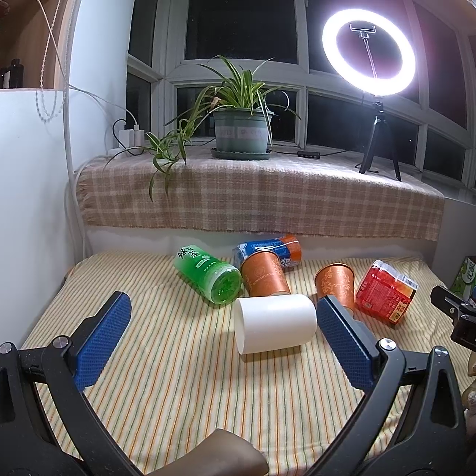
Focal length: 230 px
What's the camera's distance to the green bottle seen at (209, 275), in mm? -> Estimated at 338 millimeters.
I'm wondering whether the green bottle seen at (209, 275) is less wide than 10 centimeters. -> Yep.
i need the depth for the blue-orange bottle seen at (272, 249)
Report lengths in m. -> 0.41 meters, roughly.
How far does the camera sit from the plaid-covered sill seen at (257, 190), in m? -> About 0.43 meters from the camera.
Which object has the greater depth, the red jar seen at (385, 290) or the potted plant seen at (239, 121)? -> That's the potted plant.
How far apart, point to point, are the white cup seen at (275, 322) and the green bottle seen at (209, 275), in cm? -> Around 13 centimeters.
